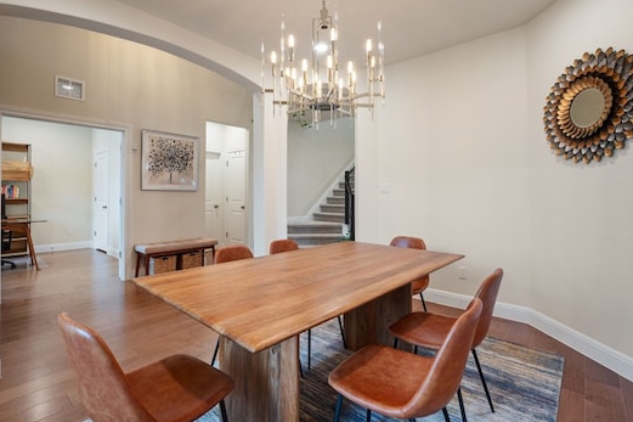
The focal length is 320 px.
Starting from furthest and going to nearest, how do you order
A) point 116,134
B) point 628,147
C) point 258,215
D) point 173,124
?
point 116,134
point 173,124
point 258,215
point 628,147

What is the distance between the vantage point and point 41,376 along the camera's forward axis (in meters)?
2.12

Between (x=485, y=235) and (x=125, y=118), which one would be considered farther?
(x=125, y=118)

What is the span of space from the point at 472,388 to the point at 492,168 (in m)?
2.15

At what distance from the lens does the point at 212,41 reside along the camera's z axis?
3297 millimetres

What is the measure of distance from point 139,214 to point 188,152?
49.4 inches

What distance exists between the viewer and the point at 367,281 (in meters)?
1.70

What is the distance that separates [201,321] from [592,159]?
2.97 meters

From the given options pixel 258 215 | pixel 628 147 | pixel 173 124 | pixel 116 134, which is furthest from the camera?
pixel 116 134

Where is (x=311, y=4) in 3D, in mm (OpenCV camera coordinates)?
(-46, -1756, 2692)

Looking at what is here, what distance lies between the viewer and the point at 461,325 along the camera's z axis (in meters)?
1.11

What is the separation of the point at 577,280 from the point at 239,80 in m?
3.79

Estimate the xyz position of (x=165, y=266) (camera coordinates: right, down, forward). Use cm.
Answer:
(-212, 78, 448)

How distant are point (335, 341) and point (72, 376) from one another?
1.90 metres

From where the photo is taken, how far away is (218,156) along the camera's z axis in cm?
712

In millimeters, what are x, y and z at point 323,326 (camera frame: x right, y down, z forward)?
(61, 1073, 3044)

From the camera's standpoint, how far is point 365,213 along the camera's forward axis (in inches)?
167

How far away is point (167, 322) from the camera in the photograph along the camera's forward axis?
10.1 feet

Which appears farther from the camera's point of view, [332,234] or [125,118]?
[332,234]

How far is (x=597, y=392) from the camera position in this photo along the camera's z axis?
2086 millimetres

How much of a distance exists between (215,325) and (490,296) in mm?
1312

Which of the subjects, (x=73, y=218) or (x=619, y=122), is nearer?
(x=619, y=122)

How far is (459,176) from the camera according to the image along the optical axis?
139 inches
